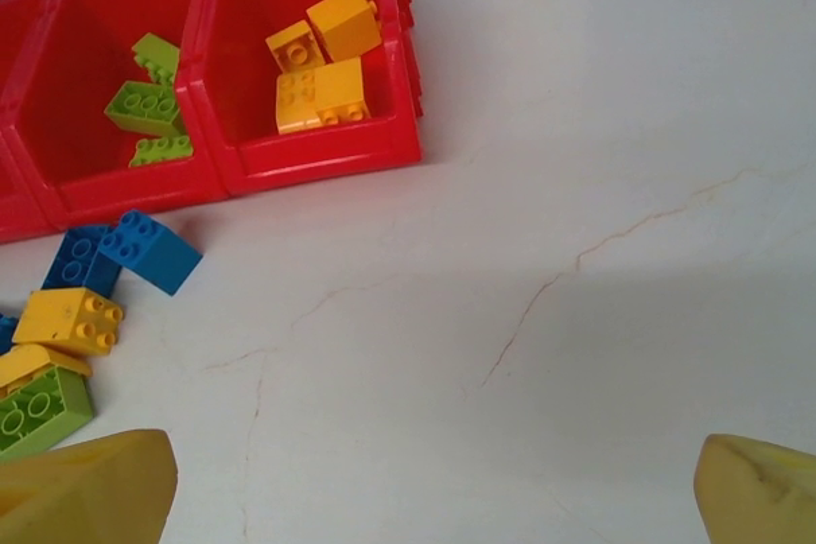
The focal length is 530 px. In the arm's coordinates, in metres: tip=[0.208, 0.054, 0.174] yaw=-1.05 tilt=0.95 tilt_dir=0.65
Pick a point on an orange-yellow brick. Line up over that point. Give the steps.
Orange-yellow brick: at (76, 322)
Going straight down, the gripper lands at: (502, 507)
Error right in the picture ≈ -0.233 m
Error up in the picture ≈ 0.094 m
Picture right, in the arm's axes = (cos(yaw), sin(yaw)) = (cos(-1.05), sin(-1.05)) = (0.498, -0.867)
Picture up, in the arm's axes = (-sin(yaw), cos(yaw)) = (0.867, 0.498)
Move = error right × picture right + error up × picture up = -0.233 × (0.498, -0.867) + 0.094 × (0.867, 0.498) = (-0.035, 0.249) m
Target = tip + move = (0.208, 0.054) + (-0.035, 0.249) = (0.173, 0.303) m
Length of the move = √((-0.035)² + 0.249²) = 0.251 m
Lined up to begin with (within 0.02 m)? 0.251 ≥ 0.02, so no
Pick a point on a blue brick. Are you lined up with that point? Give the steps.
Blue brick: at (142, 243)
Going straight down, the gripper lands at: (502, 507)
Error right in the picture ≈ -0.196 m
Error up in the picture ≈ 0.138 m
Picture right, in the arm's axes = (cos(yaw), sin(yaw)) = (cos(-1.05), sin(-1.05)) = (0.498, -0.867)
Picture up, in the arm's axes = (-sin(yaw), cos(yaw)) = (0.867, 0.498)
Move = error right × picture right + error up × picture up = -0.196 × (0.498, -0.867) + 0.138 × (0.867, 0.498) = (0.022, 0.239) m
Target = tip + move = (0.208, 0.054) + (0.022, 0.239) = (0.230, 0.293) m
Length of the move = √(0.022² + 0.239²) = 0.240 m
Lined up (within 0.02 m)? 0.240 ≥ 0.02, so no
